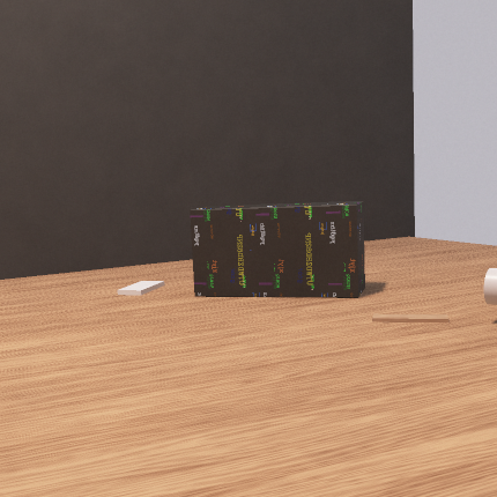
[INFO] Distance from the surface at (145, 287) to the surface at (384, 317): 30.6 cm
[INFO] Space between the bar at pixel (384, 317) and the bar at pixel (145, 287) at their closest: 28.0 cm
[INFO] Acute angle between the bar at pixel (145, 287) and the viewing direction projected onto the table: 18°
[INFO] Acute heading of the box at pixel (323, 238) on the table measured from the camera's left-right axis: 15°
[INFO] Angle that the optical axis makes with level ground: 7°
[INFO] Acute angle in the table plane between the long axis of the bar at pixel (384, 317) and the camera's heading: 77°
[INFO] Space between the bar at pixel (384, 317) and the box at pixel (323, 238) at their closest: 9.3 cm
